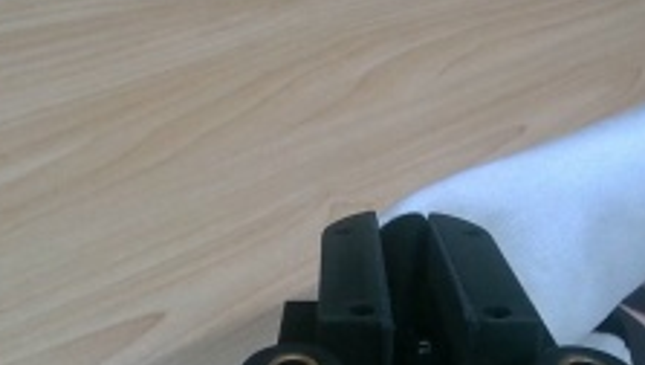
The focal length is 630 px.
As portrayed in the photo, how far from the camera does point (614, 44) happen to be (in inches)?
13.43

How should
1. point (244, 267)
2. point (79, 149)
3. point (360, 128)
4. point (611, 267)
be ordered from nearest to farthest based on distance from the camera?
point (611, 267) → point (244, 267) → point (79, 149) → point (360, 128)

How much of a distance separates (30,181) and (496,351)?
0.631ft

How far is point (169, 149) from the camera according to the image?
0.239 meters

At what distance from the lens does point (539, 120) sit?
28.3 centimetres

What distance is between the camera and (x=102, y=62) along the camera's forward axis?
0.271m

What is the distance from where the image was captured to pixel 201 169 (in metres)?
0.232

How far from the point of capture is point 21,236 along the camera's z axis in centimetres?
20.1

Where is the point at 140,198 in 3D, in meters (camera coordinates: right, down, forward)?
(-0.063, 0.006, 0.219)

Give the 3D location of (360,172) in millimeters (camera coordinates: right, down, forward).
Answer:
(15, -4, 243)

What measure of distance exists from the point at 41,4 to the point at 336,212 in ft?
0.584

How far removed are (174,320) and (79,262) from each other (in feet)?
0.122

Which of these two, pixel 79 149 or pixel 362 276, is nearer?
pixel 362 276

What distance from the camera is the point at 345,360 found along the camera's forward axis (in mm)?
72

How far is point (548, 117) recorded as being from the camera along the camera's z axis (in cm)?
28.5

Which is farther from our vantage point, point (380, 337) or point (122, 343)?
point (122, 343)

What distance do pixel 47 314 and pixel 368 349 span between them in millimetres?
141

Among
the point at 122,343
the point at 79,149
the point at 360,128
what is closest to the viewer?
the point at 122,343

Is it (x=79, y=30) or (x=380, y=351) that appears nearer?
(x=380, y=351)

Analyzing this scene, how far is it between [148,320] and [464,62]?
19.9 cm

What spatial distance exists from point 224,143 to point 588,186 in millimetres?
158

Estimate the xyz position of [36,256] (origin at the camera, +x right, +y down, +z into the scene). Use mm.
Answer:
(-89, 23, 196)

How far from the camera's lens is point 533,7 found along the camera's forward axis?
0.359 metres
